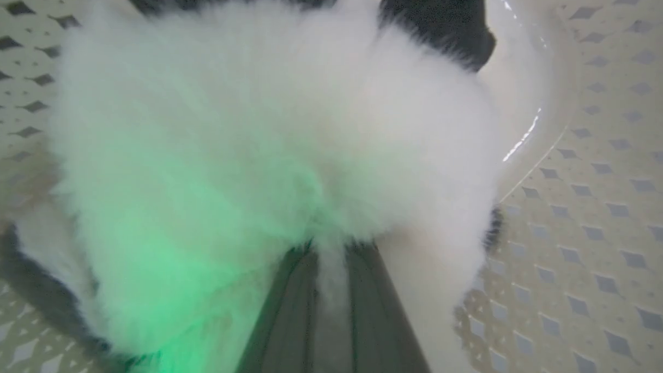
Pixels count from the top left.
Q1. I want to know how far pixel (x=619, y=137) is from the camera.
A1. Relative to the camera, pixel (x=619, y=137) sits at a depth of 10.0 cm.

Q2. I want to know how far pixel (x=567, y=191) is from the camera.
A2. Relative to the camera, pixel (x=567, y=191) sits at a depth of 11.1 cm.

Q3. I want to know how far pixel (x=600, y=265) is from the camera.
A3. Relative to the camera, pixel (x=600, y=265) sits at a depth of 8.9 cm.

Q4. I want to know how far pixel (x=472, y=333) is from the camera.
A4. Relative to the camera, pixel (x=472, y=333) sits at a depth of 10.9 cm.

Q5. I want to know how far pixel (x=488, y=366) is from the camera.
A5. Relative to the camera, pixel (x=488, y=366) sits at a depth of 9.9 cm.

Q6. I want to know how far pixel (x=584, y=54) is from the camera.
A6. Relative to the camera, pixel (x=584, y=54) sits at a depth of 10.9 cm.

